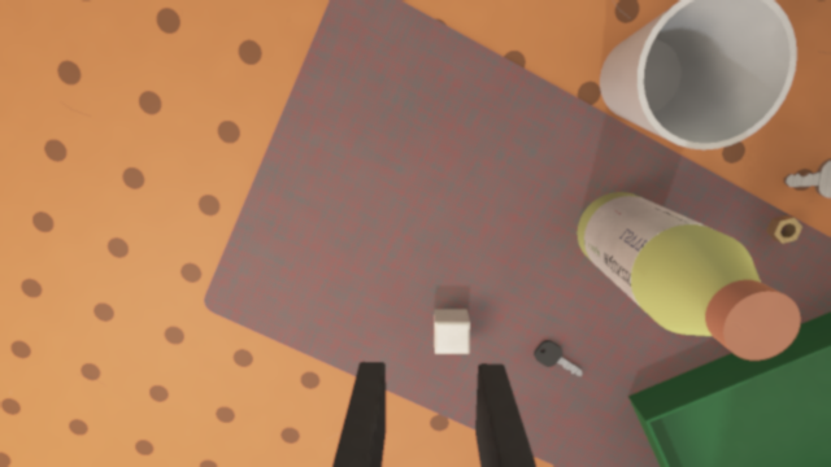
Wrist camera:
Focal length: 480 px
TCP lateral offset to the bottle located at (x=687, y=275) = right by 12 cm
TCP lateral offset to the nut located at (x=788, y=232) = right by 25 cm
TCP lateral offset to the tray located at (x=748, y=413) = right by 25 cm
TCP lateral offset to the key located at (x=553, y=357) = right by 9 cm
